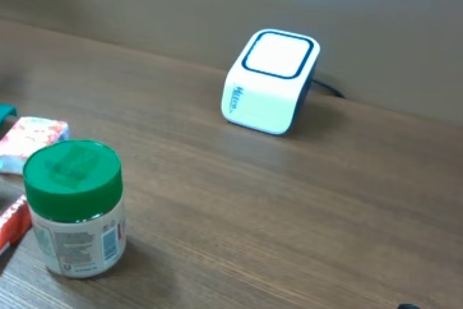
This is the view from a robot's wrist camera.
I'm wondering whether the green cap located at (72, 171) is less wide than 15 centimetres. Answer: yep
